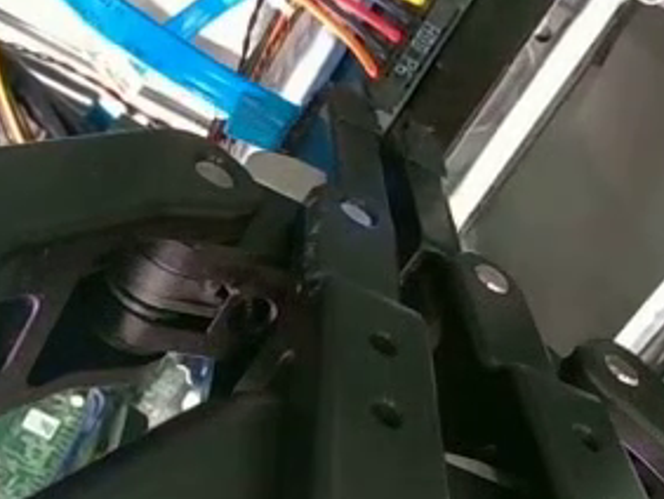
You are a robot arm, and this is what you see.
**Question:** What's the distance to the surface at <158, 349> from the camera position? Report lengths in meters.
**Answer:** About 0.111 m

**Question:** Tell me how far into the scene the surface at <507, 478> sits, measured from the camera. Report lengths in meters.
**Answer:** About 0.095 m

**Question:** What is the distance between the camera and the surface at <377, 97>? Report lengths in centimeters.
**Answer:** About 16.8 cm

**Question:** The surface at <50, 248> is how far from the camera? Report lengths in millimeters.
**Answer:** About 88 mm

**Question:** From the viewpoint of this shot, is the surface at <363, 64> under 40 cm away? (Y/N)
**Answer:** Y

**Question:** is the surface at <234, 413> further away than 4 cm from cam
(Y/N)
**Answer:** Y

